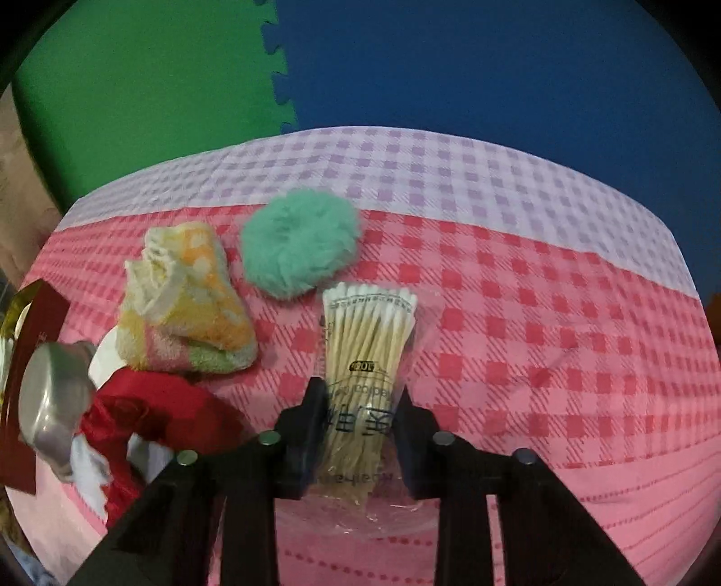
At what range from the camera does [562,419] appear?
0.106m

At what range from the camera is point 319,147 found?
0.258 m

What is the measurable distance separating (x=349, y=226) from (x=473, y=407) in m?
0.123

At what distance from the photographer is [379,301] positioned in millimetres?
126

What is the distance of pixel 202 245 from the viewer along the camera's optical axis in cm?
15.8

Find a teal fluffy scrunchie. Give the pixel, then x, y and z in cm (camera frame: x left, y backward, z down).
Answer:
(300,241), at (3.1, -15.2, -3.9)

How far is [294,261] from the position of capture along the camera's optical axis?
147 millimetres

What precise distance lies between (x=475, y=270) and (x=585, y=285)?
9.1 centimetres

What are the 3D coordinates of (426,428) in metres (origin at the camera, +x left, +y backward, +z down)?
(-0.024, -0.086, 0.040)

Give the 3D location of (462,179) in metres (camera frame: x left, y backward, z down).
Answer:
(-0.096, -0.215, -0.117)

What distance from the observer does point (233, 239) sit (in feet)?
0.656

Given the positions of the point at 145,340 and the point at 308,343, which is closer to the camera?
the point at 145,340

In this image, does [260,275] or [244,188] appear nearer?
[260,275]

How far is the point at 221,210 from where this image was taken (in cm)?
22.5

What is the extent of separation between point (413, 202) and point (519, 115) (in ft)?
0.627

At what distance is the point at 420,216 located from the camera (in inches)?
7.60

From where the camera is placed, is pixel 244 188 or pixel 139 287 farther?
pixel 244 188

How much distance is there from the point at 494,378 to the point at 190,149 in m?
0.473
